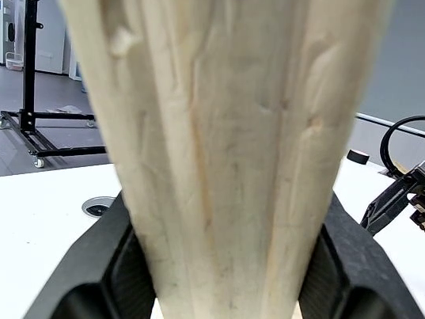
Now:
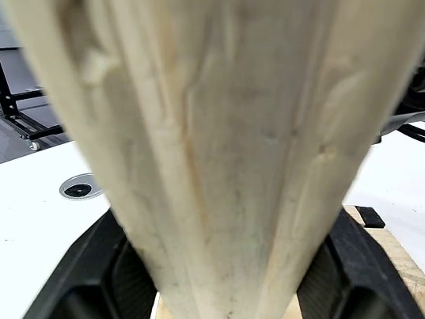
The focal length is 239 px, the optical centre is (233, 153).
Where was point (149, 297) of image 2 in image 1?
on the gripper
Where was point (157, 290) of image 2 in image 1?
on the gripper
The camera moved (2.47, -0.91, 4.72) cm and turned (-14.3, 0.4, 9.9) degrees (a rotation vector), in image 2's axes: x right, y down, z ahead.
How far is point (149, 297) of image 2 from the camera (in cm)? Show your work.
Match in image 1: it moves with the camera, so can't triangulate
Depth by eye ~ 6.8 cm
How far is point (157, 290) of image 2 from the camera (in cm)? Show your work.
Match in image 1: it moves with the camera, so can't triangulate
Depth by eye ~ 7.1 cm
